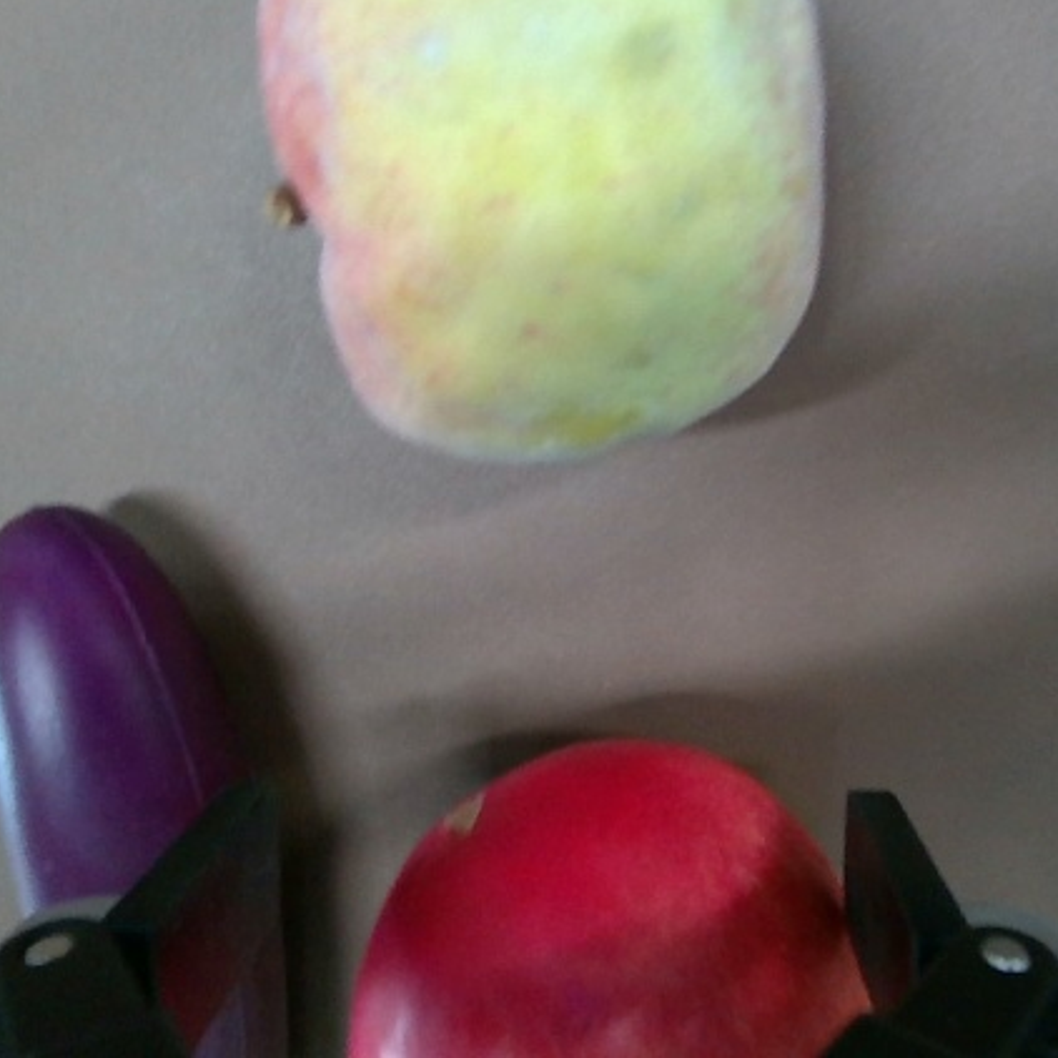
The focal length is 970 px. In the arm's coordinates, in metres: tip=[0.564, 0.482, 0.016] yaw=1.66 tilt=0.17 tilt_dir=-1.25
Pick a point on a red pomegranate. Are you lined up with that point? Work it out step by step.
Red pomegranate: at (600, 908)
Where the gripper would land: (569, 813)
Offset right in the image ≈ 0.011 m
Offset up in the image ≈ 0.004 m
Image right, in the arm's axes = (cos(yaw), sin(yaw)) = (cos(1.66), sin(1.66)) = (-0.089, 0.996)
Image up, in the arm's axes = (-sin(yaw), cos(yaw)) = (-0.996, -0.089)
Move = offset right × image right + offset up × image up = 0.011 × (-0.089, 0.996) + 0.004 × (-0.996, -0.089) = (-0.005, 0.011) m
Goal = tip + move = (0.564, 0.482) + (-0.005, 0.011) = (0.559, 0.493) m
Distance to move = √((-0.005)² + 0.011²) = 0.012 m
Lined up (within 0.02 m)? 0.012 < 0.02, so yes
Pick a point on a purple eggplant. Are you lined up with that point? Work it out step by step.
Purple eggplant: at (91, 683)
Where the gripper would land: (569, 813)
Offset right in the image ≈ -0.080 m
Offset up in the image ≈ 0.022 m
Image right, in the arm's axes = (cos(yaw), sin(yaw)) = (cos(1.66), sin(1.66)) = (-0.089, 0.996)
Image up, in the arm's axes = (-sin(yaw), cos(yaw)) = (-0.996, -0.089)
Move = offset right × image right + offset up × image up = -0.080 × (-0.089, 0.996) + 0.022 × (-0.996, -0.089) = (-0.015, -0.082) m
Goal = tip + move = (0.564, 0.482) + (-0.015, -0.082) = (0.549, 0.400) m
Distance to move = √((-0.015)² + (-0.082)²) = 0.083 m
Lined up (within 0.02 m)? 0.083 ≥ 0.02, so no
